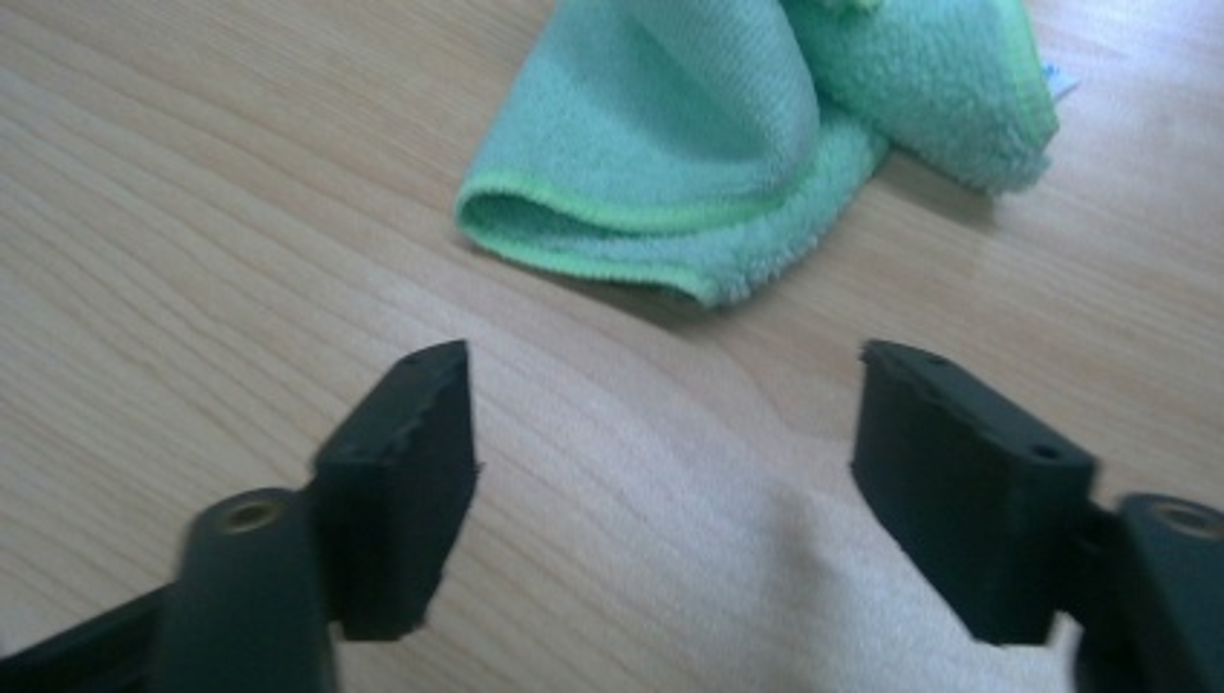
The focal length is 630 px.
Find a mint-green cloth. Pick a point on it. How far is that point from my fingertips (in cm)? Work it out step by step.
Where the fingertips would meet: at (660, 382), depth ≈ 11.2 cm
Mint-green cloth: at (674, 166), depth ≈ 16.4 cm
Ahead = object depth − fingertip depth = 16.4 − 11.2 = 5.2 cm
Right of the fingertips ≈ 0.8 cm
Down from the fingertips ≈ -5.3 cm
Total distance = √(ahead² + right² + down²) = √(5.2² + 0.8² + (-5.3)²) = 7.5 cm
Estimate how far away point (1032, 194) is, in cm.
16.7
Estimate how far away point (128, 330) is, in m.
0.16
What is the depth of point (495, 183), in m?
0.15
